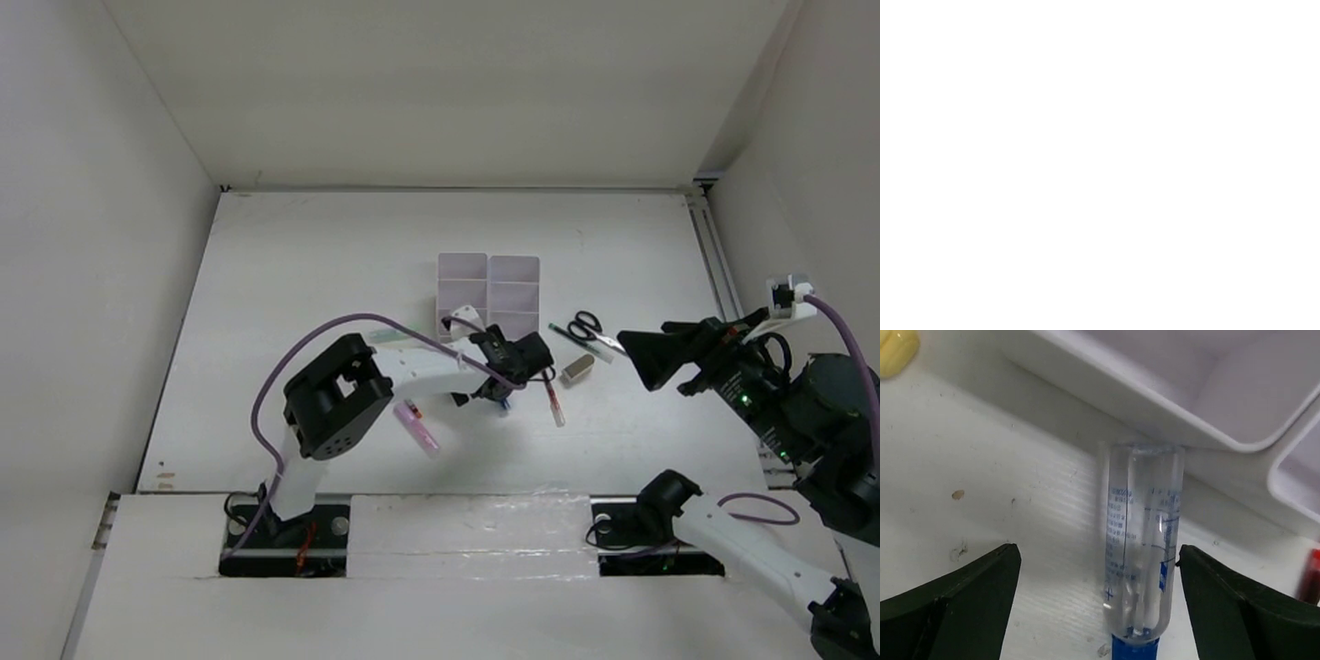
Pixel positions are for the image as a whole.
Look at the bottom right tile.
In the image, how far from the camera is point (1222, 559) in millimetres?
171

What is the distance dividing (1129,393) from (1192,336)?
7.4 centimetres

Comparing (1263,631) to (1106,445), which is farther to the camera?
(1106,445)

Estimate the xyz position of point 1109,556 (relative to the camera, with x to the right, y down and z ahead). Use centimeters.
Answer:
(0.5, 2.8, 15.0)

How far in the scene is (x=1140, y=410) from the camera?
10.5cm

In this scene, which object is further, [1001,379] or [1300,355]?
[1001,379]

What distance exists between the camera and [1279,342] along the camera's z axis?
0.102 m

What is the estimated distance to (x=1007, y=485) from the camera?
15.1 centimetres

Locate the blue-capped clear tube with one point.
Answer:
[1138,567]

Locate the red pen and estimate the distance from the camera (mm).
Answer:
[1315,571], 176 mm

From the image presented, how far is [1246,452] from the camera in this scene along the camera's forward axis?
0.089 m

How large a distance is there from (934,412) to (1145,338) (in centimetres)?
9.7

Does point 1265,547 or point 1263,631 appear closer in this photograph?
point 1263,631

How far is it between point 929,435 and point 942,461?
0.039ft

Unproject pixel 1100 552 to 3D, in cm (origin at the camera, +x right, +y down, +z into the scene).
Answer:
(0.0, 2.9, 16.2)

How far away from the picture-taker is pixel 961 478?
14.8 centimetres

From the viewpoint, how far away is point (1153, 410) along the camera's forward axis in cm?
9.4

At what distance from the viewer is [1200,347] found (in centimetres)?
14.7

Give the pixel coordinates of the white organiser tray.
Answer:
(1093, 386)

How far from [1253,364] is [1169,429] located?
1.49 inches
